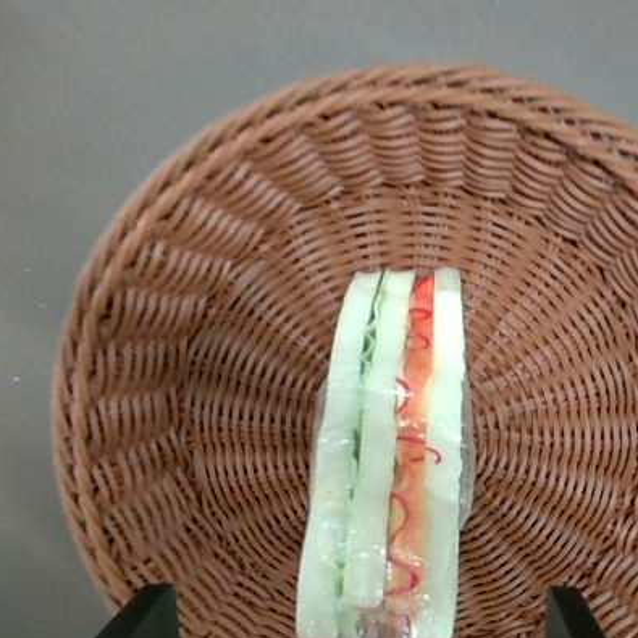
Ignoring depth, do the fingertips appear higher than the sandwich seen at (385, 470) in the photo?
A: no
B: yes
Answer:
A
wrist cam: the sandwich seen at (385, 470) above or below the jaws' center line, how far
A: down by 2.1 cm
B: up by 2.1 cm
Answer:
B
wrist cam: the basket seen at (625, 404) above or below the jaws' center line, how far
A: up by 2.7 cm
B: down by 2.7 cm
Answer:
A
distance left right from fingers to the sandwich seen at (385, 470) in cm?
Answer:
right by 0.3 cm
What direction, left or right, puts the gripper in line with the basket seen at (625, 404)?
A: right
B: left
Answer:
A
